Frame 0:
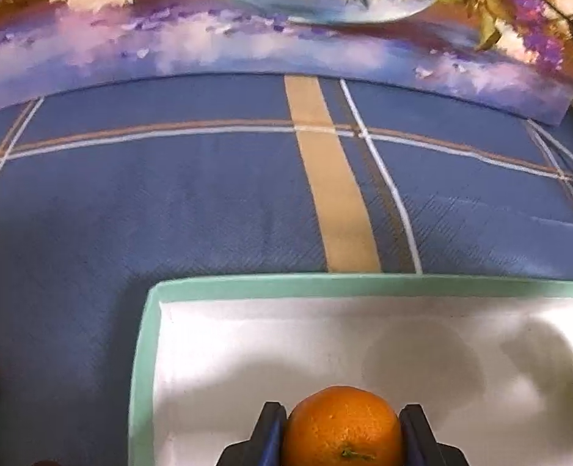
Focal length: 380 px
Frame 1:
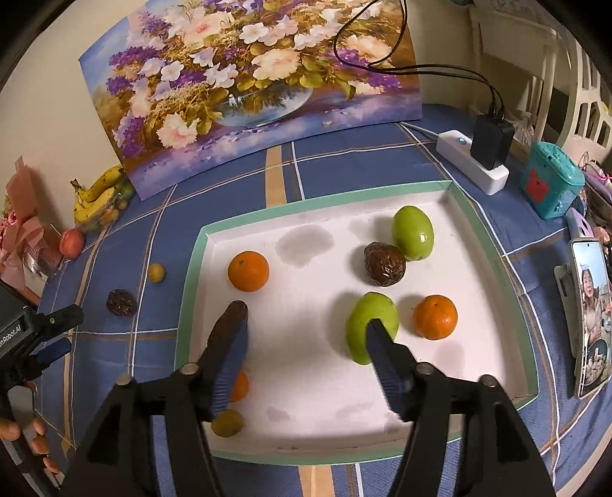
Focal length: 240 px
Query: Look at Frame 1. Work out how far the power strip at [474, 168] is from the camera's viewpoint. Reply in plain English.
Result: I'd say 22.7 centimetres.
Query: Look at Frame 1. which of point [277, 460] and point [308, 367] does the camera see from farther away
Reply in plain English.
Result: Point [308, 367] is more distant.
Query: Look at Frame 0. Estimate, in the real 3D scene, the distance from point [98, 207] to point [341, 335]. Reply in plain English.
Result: Roughly 13.5 centimetres.
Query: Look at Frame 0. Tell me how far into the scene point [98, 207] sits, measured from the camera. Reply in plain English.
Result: It's about 17.5 centimetres away.
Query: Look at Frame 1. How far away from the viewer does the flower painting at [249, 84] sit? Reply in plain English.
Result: Approximately 28.5 centimetres.
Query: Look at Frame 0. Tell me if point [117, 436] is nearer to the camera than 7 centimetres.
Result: No.
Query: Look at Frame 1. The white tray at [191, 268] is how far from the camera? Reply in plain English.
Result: Looks like 22.2 centimetres.
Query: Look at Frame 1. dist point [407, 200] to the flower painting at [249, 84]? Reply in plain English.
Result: Roughly 29.6 centimetres in a straight line.
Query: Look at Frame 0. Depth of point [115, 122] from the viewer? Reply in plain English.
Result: About 21.5 centimetres.
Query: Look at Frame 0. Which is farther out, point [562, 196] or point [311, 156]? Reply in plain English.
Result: I'd go with point [562, 196].
